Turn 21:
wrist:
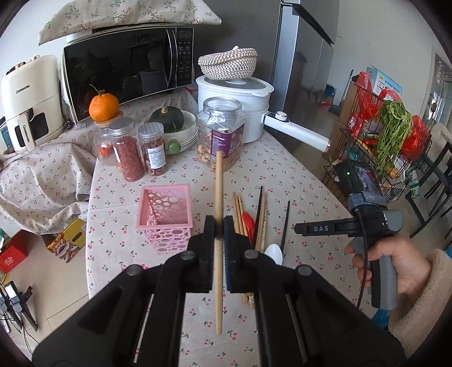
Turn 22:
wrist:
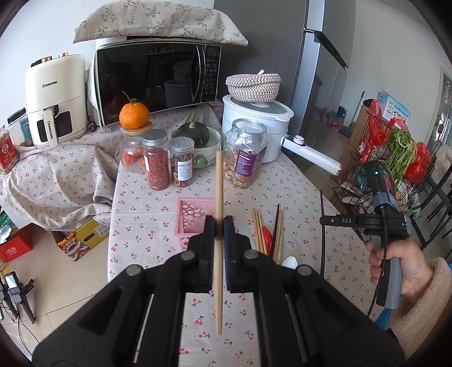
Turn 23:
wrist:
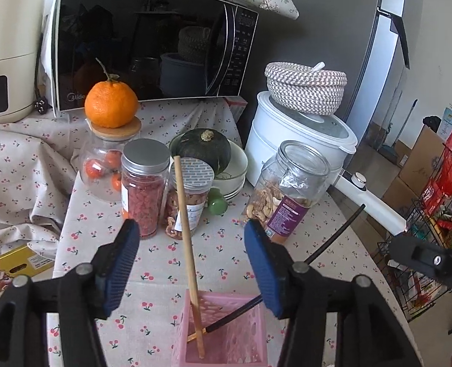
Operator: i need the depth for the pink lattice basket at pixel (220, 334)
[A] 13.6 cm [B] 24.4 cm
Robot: B
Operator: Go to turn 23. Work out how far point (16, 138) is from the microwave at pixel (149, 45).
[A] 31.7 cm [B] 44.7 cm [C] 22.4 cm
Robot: A
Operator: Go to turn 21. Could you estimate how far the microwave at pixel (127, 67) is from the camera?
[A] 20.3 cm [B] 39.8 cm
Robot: B
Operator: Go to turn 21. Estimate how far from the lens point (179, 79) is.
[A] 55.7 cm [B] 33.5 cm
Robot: A
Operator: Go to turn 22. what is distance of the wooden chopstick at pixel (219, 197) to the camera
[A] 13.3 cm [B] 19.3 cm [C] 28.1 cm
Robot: A
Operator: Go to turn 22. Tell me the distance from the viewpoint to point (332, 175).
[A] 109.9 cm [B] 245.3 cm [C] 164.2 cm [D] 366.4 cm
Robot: A
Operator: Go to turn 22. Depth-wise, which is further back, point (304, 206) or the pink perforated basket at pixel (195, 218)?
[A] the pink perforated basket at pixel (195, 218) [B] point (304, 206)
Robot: B
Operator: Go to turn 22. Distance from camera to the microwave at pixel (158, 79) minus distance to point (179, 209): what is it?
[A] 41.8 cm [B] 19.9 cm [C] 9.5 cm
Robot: B
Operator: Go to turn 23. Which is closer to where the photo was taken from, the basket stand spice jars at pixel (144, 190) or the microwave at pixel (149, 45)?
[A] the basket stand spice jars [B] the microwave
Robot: A
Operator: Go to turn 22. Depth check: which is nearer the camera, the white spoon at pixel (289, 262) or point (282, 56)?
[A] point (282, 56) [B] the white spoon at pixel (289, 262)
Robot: B
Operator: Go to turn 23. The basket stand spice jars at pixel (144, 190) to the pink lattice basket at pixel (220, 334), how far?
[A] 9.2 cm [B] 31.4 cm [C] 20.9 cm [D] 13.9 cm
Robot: C
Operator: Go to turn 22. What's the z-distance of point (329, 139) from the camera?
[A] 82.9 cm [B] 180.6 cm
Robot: B
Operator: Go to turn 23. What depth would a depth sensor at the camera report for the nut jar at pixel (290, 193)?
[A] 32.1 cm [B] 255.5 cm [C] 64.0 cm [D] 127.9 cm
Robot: A
